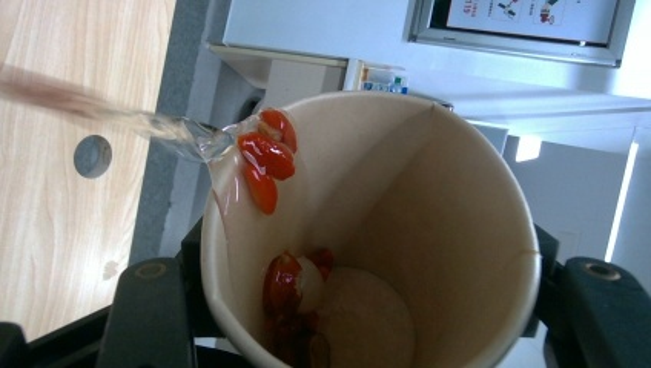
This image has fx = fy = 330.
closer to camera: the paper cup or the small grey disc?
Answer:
The paper cup
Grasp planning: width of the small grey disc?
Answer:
Around 4.0 cm
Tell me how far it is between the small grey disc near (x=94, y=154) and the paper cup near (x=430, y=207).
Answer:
Around 39.5 cm
